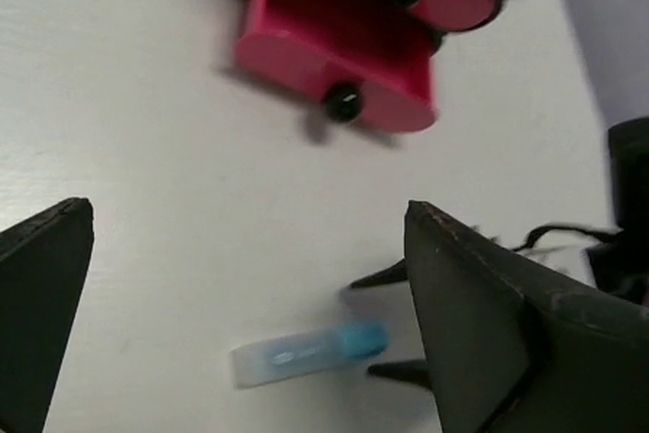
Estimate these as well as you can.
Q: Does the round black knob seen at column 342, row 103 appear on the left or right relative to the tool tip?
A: I'm going with right.
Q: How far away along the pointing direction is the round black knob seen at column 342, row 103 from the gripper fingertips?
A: Looks like 7.9 inches.
